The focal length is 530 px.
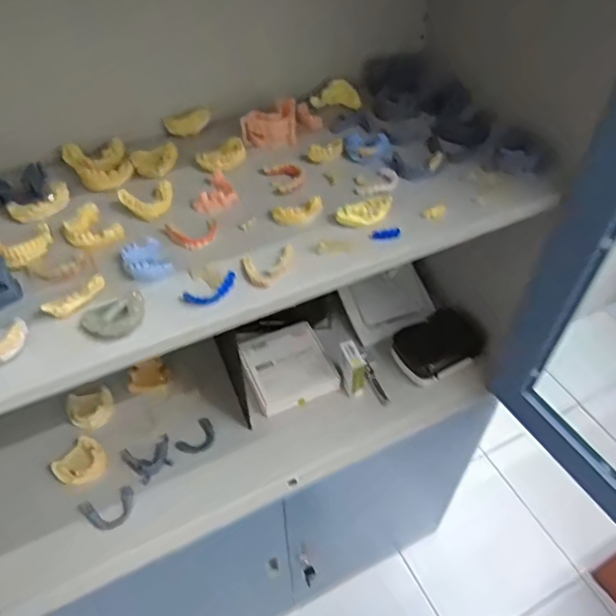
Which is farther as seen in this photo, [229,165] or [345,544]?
[345,544]

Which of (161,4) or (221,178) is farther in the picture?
(161,4)

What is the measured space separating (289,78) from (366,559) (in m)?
1.137

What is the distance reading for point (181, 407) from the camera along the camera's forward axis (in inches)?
34.97

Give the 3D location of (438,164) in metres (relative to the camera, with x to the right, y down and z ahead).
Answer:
(0.165, -0.181, 0.672)

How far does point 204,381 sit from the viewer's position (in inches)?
34.27

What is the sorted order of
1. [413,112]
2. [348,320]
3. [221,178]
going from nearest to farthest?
[221,178], [413,112], [348,320]

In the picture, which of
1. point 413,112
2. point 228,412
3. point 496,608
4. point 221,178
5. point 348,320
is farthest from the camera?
point 496,608

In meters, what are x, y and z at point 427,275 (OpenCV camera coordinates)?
(0.223, -0.061, 0.993)

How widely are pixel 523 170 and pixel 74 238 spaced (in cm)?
53.1

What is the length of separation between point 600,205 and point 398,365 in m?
0.396

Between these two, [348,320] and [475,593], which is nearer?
[348,320]

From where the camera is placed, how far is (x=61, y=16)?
0.805 m

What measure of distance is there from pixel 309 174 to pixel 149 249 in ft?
0.751

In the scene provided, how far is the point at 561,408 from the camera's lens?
1670 mm

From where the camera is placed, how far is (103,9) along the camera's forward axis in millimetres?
807

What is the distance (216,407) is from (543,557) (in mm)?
987

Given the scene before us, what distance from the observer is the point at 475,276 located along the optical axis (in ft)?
3.052

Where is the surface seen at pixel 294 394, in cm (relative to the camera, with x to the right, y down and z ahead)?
(-2.2, 14.4, 88.3)

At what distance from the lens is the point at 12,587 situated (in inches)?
27.59

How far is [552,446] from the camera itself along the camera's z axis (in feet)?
2.709

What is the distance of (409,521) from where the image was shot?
136.0cm

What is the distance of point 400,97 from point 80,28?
1.648 feet
